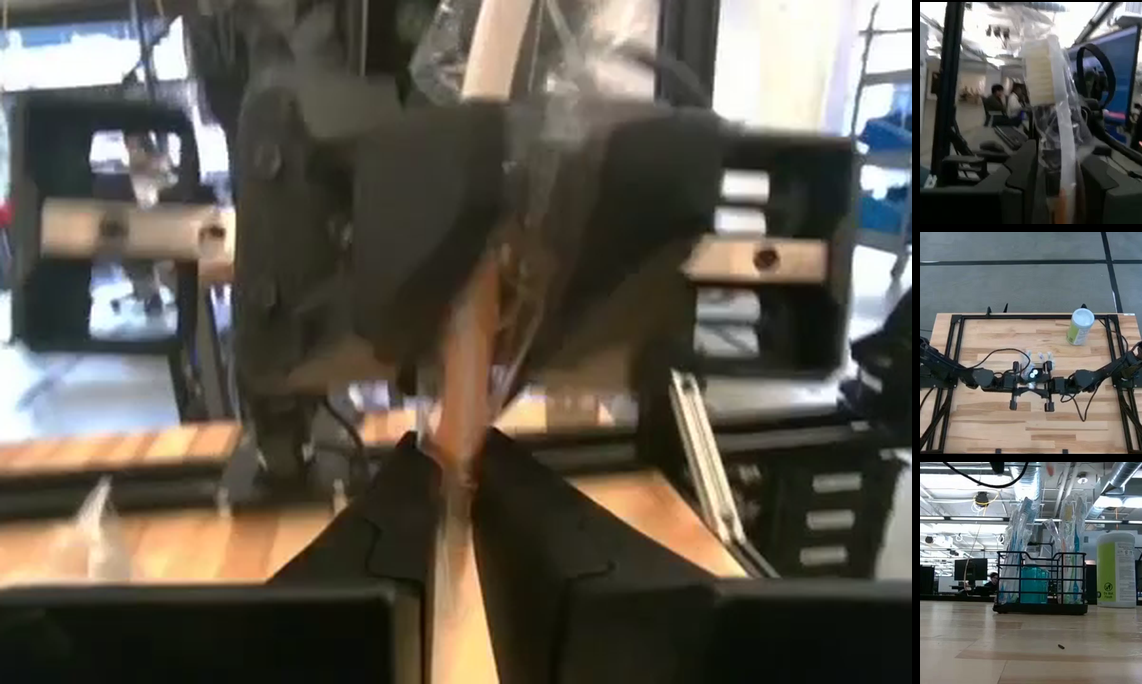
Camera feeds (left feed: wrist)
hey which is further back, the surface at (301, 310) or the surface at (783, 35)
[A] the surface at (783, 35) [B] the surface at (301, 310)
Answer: [A]
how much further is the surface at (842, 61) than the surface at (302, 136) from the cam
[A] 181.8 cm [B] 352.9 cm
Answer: [B]
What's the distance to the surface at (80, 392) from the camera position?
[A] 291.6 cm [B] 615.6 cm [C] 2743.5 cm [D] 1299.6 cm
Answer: [A]
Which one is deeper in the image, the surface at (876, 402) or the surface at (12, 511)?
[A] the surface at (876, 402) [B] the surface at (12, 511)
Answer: [A]
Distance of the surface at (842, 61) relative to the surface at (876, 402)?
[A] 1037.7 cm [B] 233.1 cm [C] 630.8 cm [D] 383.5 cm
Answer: [D]
